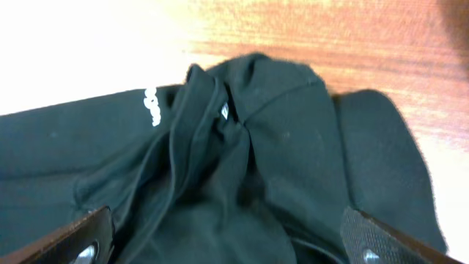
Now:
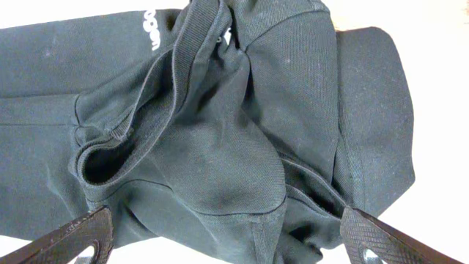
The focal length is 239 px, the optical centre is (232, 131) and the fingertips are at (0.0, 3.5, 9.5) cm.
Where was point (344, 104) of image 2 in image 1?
[352, 172]
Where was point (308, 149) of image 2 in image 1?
[320, 222]
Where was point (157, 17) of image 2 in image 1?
[158, 94]
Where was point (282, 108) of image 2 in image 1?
[287, 181]
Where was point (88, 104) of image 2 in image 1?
[87, 186]
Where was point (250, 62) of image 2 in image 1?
[249, 136]
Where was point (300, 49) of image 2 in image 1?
[299, 122]
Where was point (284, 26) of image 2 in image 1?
[280, 100]
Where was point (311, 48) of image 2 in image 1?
[310, 121]
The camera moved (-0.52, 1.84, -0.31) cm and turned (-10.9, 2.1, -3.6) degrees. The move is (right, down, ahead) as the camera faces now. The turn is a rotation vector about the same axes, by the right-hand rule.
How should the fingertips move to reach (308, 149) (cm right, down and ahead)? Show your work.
In image 1: (320, 222)
Lens distortion: small
Without the rotation = (320, 222) rotated by (10.9, -2.1, 3.6) degrees = (302, 177)
Disparity in y = 177 - 149 = 28 px
Pixels from centre = 177 - 131 = 46 px
Depth = (focal length · move down - pixels from centre · move ahead) / disparity = (239 · 1.84 - 46 · (-0.31)) / 28 = (439.76 - (-14.26)) / 28 = 454.02 / 28 = 16.2 cm
Right of the camera = (x - centre x) · depth / focal length = (308 - 232) · 16.2 / 239 = 5.2 cm
Down from the camera = (y - centre y) · depth / focal length = (149 - 131) · 16.2 / 239 = 1.2 cm
From the fingertips = (right, down, depth) - fingertips = (5.2, 1.2, 16.2) - (0.0, 3.5, 9.5) = (5.2, -2.3, 6.7) cm
Between the fingers? no
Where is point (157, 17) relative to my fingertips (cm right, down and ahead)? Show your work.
In image 1: (158, 94)
Lens distortion: small, but there's too little parallax to triangulate reliably
Depth ≈ 17.9 cm
Right of the camera = (x - centre x) · depth / focal length = (157 - 232) · 17.9 / 239 = -5.6 cm
Down from the camera = (y - centre y) · depth / focal length = (17 - 131) · 17.9 / 239 = -8.5 cm
From the fingertips = (right, down, depth) - fingertips = (-5.6, -8.5, 17.9) - (0.0, 3.5, 9.5) = (-5.6, -12.0, 8.4) cm
Between the fingers? no
